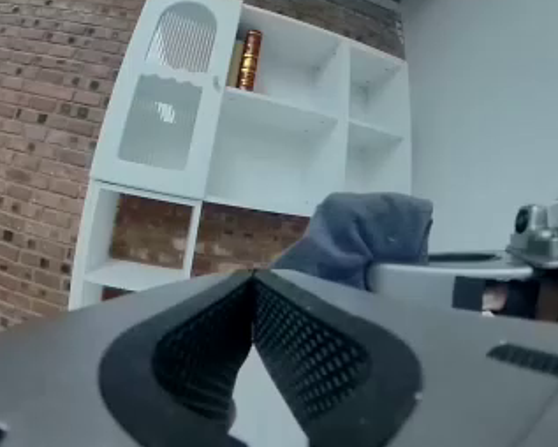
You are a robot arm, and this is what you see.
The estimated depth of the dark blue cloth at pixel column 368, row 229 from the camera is 18.6 centimeters.
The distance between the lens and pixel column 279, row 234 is 109.5 centimeters.
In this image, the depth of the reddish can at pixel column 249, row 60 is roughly 75.5 centimeters.
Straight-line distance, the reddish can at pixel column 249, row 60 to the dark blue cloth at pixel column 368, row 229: 79.7 centimeters.
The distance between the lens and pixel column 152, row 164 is 62.3 centimeters.
